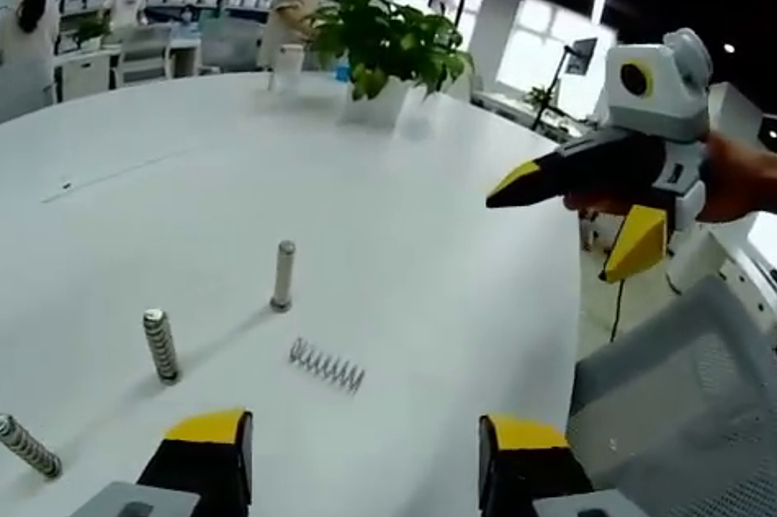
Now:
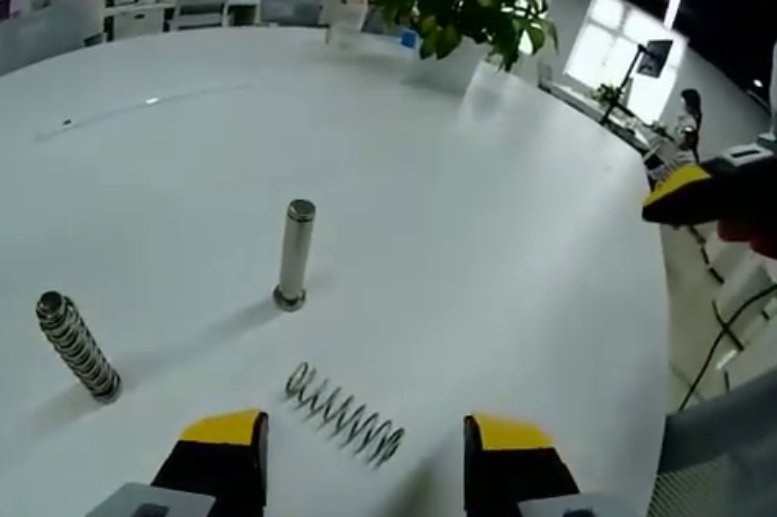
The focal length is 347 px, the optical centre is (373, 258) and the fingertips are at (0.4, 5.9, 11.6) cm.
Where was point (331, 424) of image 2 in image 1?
[321, 372]
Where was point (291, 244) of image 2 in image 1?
[282, 269]
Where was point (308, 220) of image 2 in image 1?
[292, 252]
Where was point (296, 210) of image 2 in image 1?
[284, 247]
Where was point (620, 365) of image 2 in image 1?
[534, 324]
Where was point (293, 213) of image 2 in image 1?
[282, 250]
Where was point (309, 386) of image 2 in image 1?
[305, 352]
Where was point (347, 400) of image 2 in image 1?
[328, 357]
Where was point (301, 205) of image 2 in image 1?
[287, 244]
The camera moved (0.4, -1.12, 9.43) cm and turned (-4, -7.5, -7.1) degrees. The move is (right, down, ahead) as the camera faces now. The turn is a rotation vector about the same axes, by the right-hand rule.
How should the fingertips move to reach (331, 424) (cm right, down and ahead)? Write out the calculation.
Match in image 1: (321, 372)
Lens distortion: too large to triangulate
Depth ≈ 13.1 cm
Right of the camera ≈ -1.8 cm
Down from the camera ≈ 6.9 cm
Offset = (right, down, depth) − fingertips = (-1.8, 6.9, 13.1) − (0.4, 5.9, 11.6) = (-2.2, 1.0, 1.5) cm
Would the fingertips close on that exact spot? no
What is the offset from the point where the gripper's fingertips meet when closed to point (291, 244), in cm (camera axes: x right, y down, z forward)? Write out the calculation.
Match in image 1: (282, 269)
Lens distortion: small
Without the rotation = (282, 269) rotated by (4, 7.5, 7.1) degrees = (330, 237)
Shift in x = 330 − 291 = 39 px
Pixels from centre = 330 − 373 = -43 px
Depth = (focal length × move right − pixels from centre × move ahead) ÷ shift = (347 × 0.4 − (-43) × 9.43) ÷ 39 = (138.8 − (-405.49)) ÷ 39 = 544.29 ÷ 39 = 14.0 cm
Right of the camera = (x − centre x) × depth ÷ focal length = (291 − 373) × 14.0 ÷ 347 = -3.3 cm
Down from the camera = (y − centre y) × depth ÷ focal length = (244 − 258) × 14.0 ÷ 347 = -0.6 cm
Offset = (right, down, depth) − fingertips = (-3.3, -0.6, 14.0) − (0.4, 5.9, 11.6) = (-3.7, -6.5, 2.4) cm
Would the fingertips close on that exact spot? no
